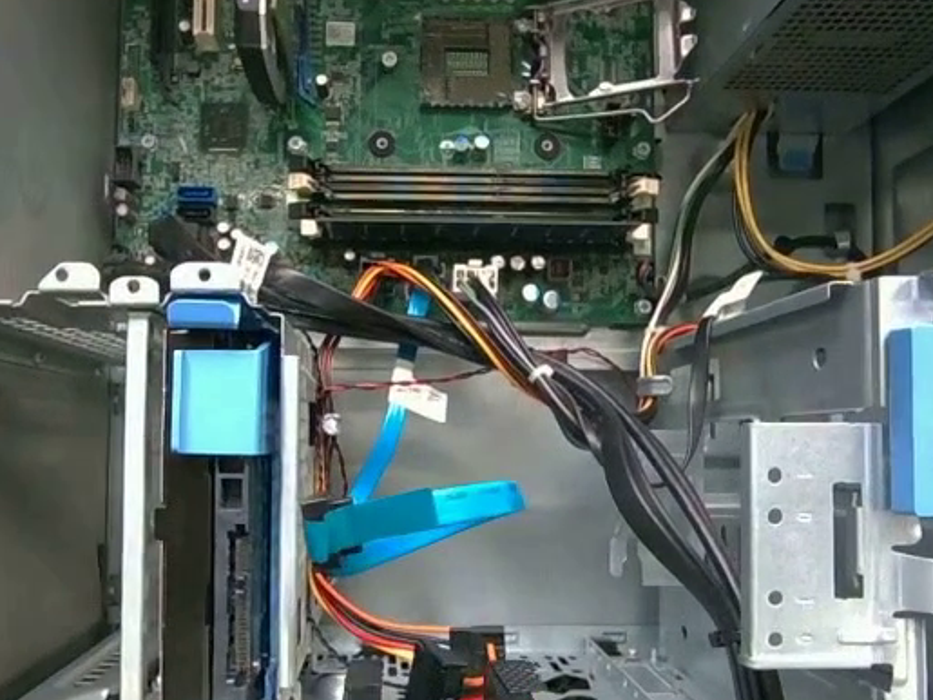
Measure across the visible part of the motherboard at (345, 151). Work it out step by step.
Real size ≈ 24.0 cm
Edges: (118, 151), (656, 151)
Apparent size = 656 - 118 = 538 px
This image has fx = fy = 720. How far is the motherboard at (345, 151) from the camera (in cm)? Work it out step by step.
Depth = focal length × real size / apparent size = 720 × 24.0 / 538 = 32.1 cm
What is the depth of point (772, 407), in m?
0.226
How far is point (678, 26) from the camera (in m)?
0.301
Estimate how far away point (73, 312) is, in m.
0.196
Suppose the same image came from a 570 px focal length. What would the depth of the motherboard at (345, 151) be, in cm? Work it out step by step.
Depth = focal length × real size / apparent size = 570 × 24.0 / 538 = 25.4 cm
